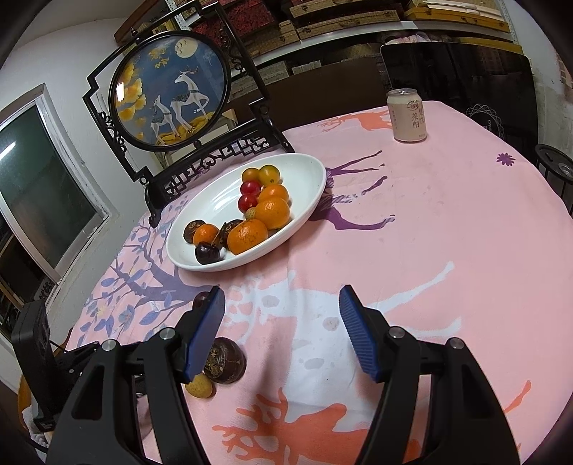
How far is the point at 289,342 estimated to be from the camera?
0.164m

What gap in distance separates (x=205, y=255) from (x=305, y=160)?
20.8cm

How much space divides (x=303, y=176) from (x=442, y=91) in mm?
1021

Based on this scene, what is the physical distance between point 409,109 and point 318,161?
0.183 m

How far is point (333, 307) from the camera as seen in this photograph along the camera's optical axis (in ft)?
0.571

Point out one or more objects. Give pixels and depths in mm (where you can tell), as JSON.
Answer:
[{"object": "white oval bowl", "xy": [308, 172], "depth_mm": 320}, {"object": "dark brown round fruit", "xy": [226, 360], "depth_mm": 150}, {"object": "black stand", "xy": [172, 93], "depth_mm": 381}, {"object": "drink can", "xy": [407, 114], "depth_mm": 280}, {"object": "black chair", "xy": [458, 82]}, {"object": "small yellow fruit", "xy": [201, 385], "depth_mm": 140}]

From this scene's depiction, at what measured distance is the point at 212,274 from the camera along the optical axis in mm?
262

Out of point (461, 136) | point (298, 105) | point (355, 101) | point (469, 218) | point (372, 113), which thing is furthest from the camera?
point (298, 105)

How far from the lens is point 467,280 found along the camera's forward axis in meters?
0.131

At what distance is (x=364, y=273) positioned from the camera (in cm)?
18.5

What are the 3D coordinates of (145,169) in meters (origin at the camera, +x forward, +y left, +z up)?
(0.473, 0.356, 0.166)

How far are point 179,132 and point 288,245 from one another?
1.327 ft

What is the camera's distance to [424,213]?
0.200 metres

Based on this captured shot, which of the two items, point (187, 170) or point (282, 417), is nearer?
point (282, 417)

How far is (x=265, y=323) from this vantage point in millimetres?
187

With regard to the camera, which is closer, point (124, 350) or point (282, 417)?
point (124, 350)

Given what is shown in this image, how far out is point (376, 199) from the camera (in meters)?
0.246

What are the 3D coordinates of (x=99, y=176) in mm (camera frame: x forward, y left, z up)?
(966, 1131, 350)
